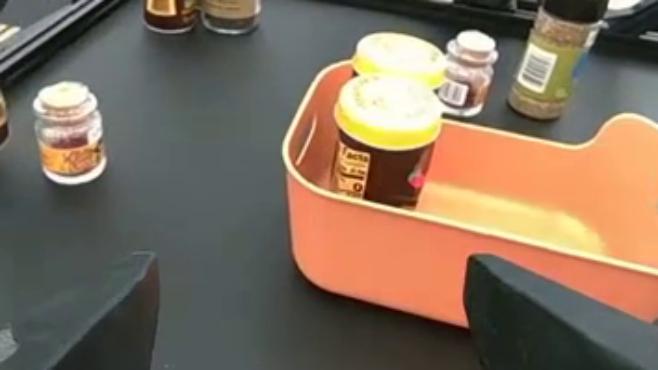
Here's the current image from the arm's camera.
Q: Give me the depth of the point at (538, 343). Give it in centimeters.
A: 8.7 centimeters
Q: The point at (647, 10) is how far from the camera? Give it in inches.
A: 24.8 inches
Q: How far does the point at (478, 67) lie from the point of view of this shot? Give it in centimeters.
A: 48.7 centimeters
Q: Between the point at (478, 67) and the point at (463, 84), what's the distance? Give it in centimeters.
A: 1.7 centimeters
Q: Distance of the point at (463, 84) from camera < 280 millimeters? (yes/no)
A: no
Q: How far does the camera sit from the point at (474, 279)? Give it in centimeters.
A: 10.7 centimeters
